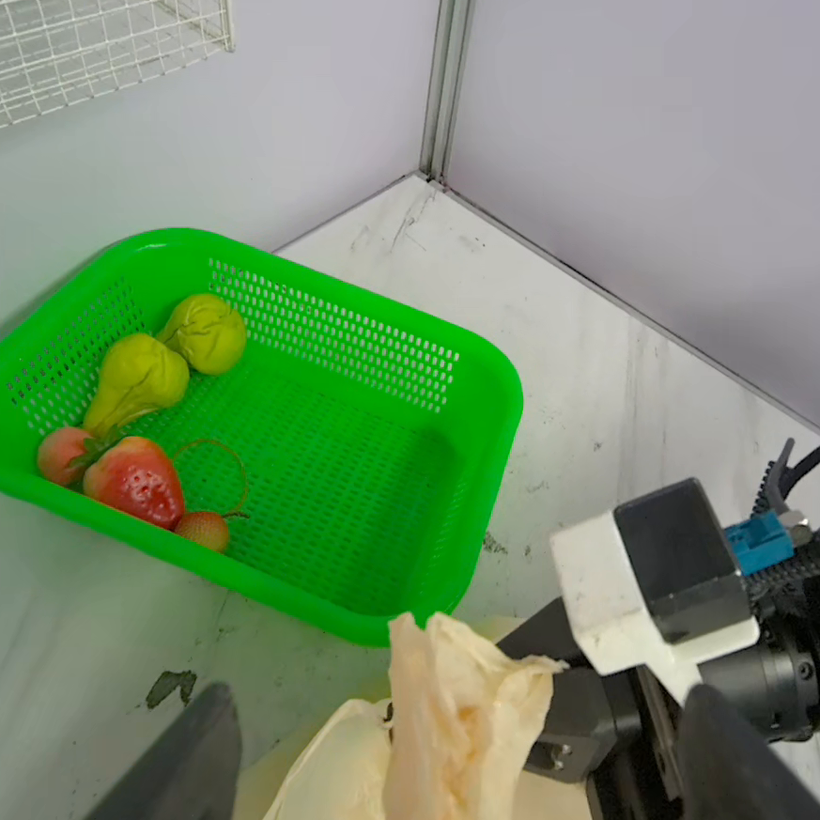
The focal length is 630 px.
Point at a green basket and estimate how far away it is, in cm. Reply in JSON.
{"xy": [365, 406], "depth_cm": 60.4}
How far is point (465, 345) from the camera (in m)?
0.557
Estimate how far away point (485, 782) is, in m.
0.200
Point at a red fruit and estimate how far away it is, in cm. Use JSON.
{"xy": [128, 480], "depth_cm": 46.5}
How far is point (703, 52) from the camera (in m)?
0.640
